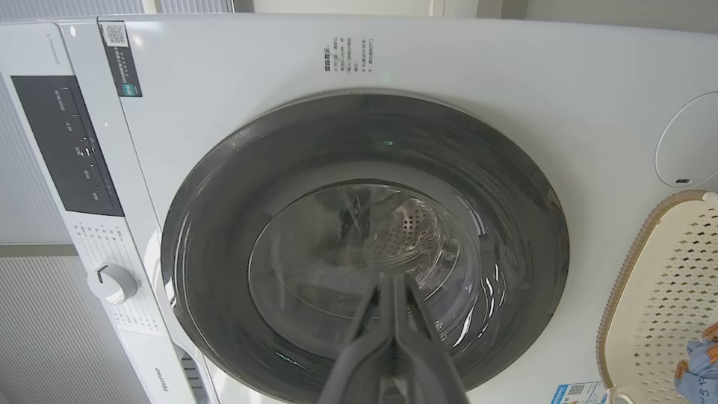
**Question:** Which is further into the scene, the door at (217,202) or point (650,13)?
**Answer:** Point (650,13)

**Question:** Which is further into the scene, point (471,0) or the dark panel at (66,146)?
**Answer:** Point (471,0)

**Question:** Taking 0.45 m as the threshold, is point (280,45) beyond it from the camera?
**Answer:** Nope

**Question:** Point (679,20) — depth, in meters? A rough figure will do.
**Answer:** 0.49 m

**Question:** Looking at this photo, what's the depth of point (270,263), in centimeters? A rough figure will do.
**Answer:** 47 cm

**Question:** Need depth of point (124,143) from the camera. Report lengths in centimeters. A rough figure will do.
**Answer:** 39 cm

